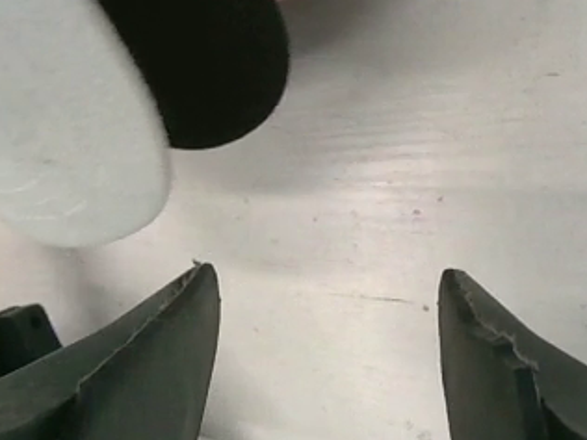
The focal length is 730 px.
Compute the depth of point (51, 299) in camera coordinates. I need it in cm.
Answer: 42.8 cm
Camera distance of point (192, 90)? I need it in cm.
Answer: 15.0 cm
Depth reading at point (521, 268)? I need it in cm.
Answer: 22.0 cm
